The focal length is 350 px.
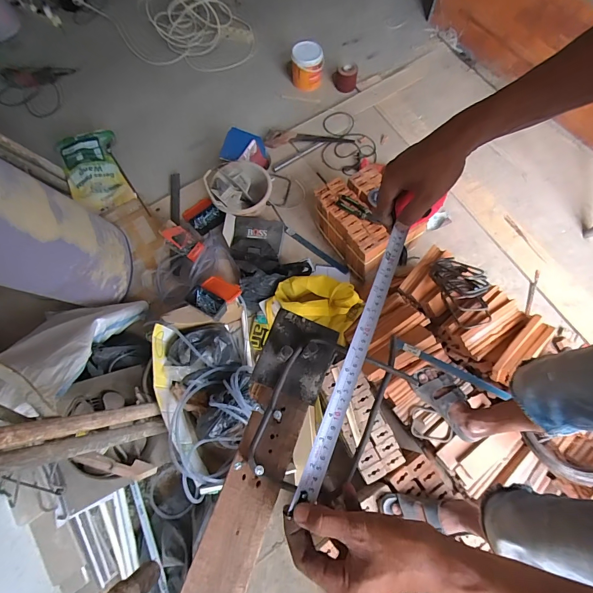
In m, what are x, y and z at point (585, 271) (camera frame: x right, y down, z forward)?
(1.200, -0.103, 1.449)

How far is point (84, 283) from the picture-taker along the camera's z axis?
1217 millimetres

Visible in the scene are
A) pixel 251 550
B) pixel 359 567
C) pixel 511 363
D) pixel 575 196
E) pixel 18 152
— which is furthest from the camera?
pixel 575 196

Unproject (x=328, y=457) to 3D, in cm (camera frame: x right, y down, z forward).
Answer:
(3.2, 15.9, 34.5)

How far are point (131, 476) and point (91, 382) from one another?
1.051 ft

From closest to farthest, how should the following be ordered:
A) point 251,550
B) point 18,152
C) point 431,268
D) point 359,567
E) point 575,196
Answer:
point 359,567 → point 251,550 → point 431,268 → point 18,152 → point 575,196

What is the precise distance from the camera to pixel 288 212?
1.573 meters

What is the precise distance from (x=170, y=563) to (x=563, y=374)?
1.099 m

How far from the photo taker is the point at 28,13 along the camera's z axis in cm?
192.7

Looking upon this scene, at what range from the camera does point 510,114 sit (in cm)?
35.2

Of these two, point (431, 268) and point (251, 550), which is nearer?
point (251, 550)

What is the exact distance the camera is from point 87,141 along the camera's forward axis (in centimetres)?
155.9

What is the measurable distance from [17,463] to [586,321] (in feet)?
6.061

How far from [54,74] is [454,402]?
2.445 m

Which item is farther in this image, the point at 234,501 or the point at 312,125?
the point at 312,125

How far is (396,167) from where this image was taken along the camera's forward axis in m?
0.419

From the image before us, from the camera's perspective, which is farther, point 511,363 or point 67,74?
point 67,74

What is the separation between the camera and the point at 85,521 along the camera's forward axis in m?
1.094

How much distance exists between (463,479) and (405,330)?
0.465m

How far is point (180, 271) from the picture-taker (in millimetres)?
1459

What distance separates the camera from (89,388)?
1125 millimetres

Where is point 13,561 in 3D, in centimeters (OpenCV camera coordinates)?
(-78.1, 73.2, 96.5)

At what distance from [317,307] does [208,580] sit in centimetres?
98.7
